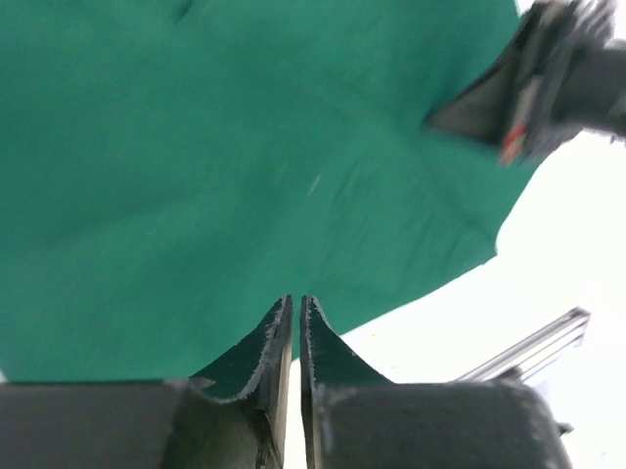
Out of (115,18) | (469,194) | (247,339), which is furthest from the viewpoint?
(469,194)

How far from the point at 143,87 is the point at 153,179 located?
0.176 feet

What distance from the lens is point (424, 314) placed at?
17.09 inches

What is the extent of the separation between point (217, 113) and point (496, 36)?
0.268 meters

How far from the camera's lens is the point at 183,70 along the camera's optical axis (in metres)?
0.225

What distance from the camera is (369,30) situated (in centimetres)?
27.7

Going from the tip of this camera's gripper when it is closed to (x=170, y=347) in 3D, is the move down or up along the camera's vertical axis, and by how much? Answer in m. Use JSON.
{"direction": "down", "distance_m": 0.045}

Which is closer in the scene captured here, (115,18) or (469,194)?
(115,18)

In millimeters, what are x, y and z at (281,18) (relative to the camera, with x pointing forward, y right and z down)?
(243, -24, -141)

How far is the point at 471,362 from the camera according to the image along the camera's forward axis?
53.4 centimetres

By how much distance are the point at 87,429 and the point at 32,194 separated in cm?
22.5

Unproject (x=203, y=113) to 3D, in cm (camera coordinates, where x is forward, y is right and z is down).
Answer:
(23.9, -7.3, -7.8)

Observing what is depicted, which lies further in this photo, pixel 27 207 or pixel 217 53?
pixel 217 53

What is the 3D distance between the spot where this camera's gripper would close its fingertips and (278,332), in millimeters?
45

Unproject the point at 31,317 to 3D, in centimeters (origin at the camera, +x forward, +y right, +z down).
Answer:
(20.1, -15.3, 4.2)

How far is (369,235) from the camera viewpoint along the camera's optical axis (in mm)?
321

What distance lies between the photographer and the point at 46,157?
0.674 ft

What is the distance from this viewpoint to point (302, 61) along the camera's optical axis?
26.0 centimetres

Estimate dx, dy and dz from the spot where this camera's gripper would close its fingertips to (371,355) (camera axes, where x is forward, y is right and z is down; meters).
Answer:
(0.263, 0.064, 0.103)

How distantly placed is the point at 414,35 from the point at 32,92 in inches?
10.21

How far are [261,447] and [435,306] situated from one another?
0.416 meters

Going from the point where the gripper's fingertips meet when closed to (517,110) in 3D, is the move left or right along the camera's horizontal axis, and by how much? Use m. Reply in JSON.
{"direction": "right", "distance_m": 0.138}

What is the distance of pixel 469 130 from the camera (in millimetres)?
298

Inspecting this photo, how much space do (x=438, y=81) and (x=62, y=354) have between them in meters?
0.336

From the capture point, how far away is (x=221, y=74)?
0.236 m

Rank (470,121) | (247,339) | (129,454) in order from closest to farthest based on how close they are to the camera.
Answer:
1. (129,454)
2. (247,339)
3. (470,121)

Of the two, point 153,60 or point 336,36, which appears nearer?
point 153,60
